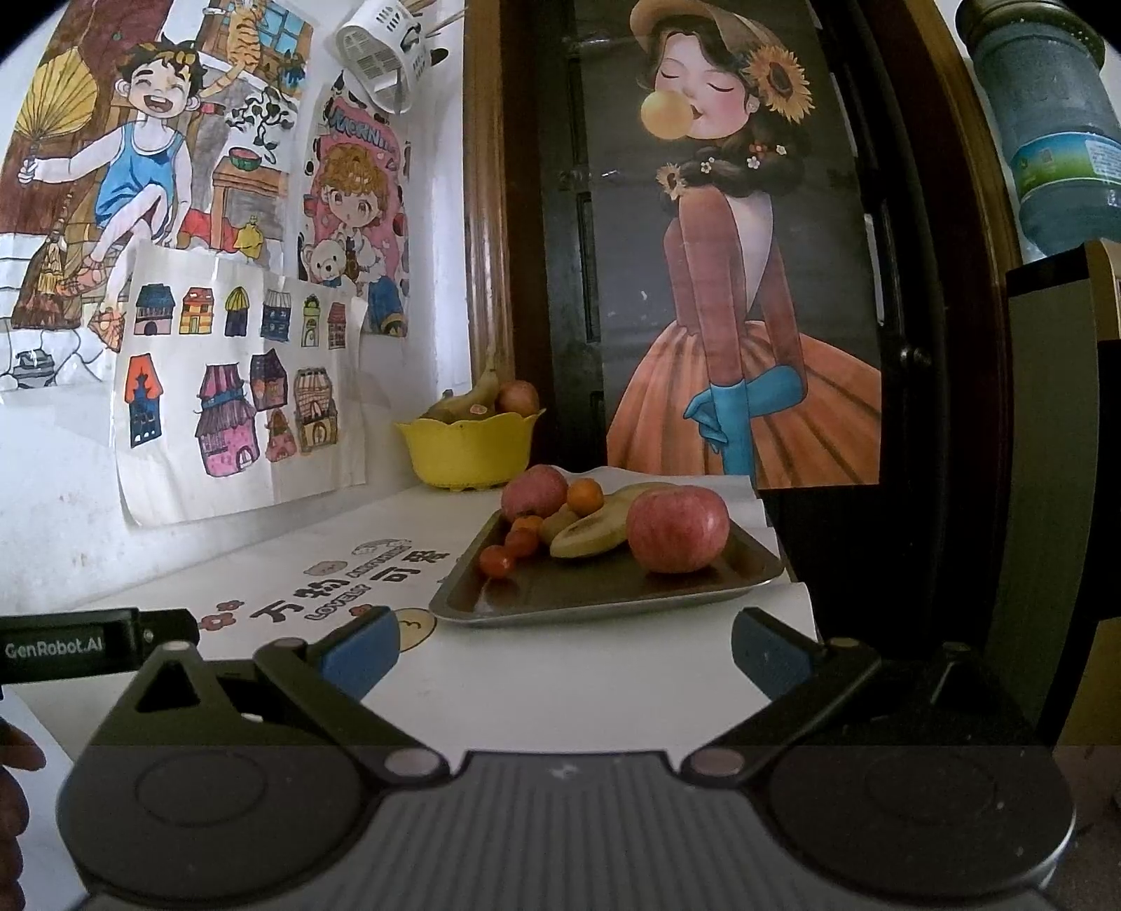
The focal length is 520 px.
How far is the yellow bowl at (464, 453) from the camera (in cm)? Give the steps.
Physical size ≈ 16.8 cm
Edges: (410, 456), (530, 449)
Size in pixels = √((530 - 410)² + (456 - 449)²) = 120 px
Distance = focal length · physical size / size in pixels = 520 · 16.8 / 120 = 72.8 cm
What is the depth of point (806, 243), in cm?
92.3
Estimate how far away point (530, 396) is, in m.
0.720
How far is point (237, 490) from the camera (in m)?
0.450
